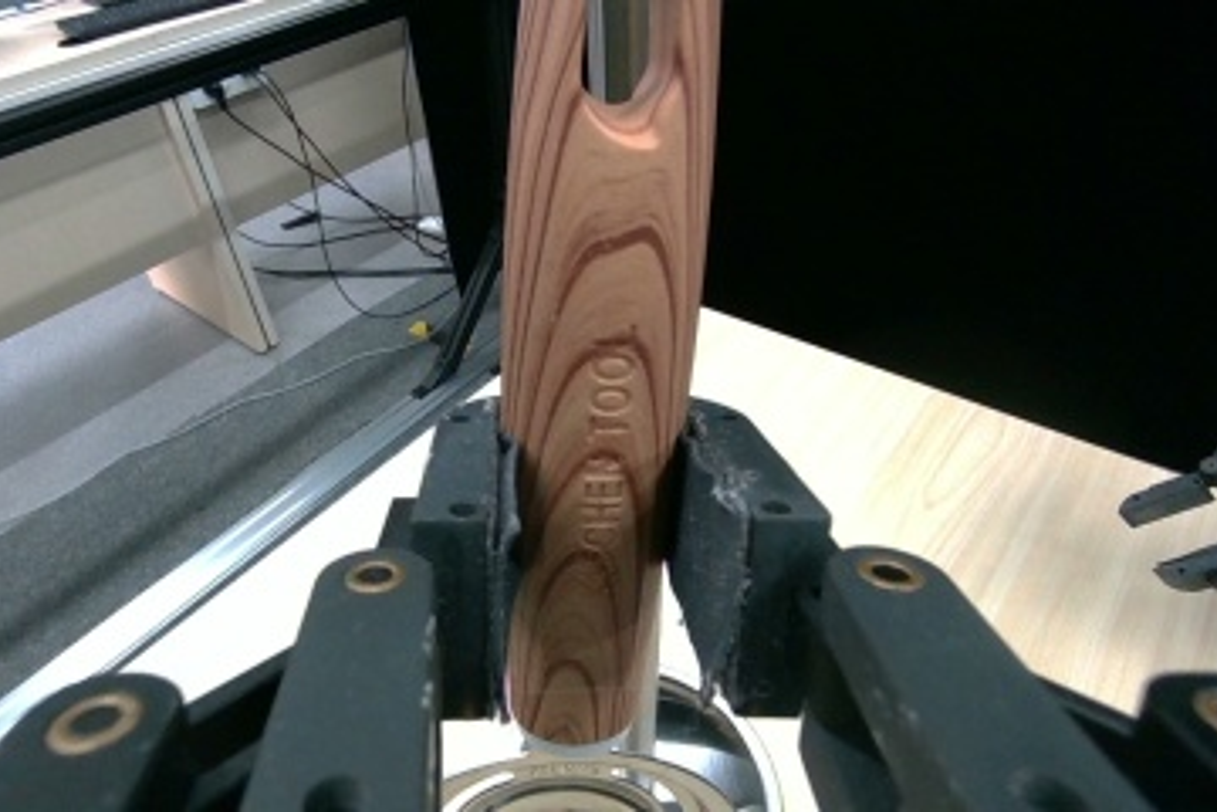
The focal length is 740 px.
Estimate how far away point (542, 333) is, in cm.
8.8
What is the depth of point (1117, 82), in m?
0.73
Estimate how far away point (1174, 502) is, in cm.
42.3
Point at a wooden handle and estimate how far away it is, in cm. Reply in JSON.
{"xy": [610, 164], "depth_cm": 8.0}
